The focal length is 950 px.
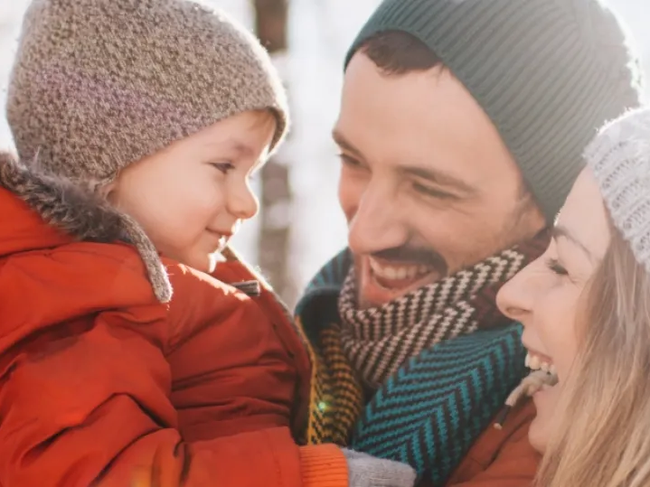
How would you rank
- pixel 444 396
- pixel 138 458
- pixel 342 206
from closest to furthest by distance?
1. pixel 138 458
2. pixel 444 396
3. pixel 342 206

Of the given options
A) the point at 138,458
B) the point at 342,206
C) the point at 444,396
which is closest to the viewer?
the point at 138,458

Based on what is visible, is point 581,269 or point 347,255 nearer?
point 581,269

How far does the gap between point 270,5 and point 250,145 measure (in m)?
2.75

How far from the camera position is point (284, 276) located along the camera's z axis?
4589mm

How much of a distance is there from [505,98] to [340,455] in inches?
35.3

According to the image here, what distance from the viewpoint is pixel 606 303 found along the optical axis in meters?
1.60

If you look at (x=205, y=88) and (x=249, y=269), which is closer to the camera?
(x=205, y=88)

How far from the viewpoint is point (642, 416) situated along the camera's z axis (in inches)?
62.2

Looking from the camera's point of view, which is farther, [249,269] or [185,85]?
[249,269]

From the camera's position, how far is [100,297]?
1.70 m

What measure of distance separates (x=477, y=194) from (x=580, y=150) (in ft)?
0.89

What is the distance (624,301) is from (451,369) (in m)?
0.52

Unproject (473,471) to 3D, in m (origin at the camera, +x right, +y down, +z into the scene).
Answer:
(0.31, 0.47, 1.96)

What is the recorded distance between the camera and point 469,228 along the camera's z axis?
2171mm

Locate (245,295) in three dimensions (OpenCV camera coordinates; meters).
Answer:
(-0.18, 0.12, 2.13)

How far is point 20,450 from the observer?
160 centimetres

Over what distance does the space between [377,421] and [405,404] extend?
85mm

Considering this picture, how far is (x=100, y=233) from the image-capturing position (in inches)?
73.9

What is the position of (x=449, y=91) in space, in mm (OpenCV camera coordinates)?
(279, -340, 2114)

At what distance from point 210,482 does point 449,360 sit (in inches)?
25.3

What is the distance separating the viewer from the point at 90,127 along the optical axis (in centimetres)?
200

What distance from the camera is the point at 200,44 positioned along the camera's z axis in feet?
6.84
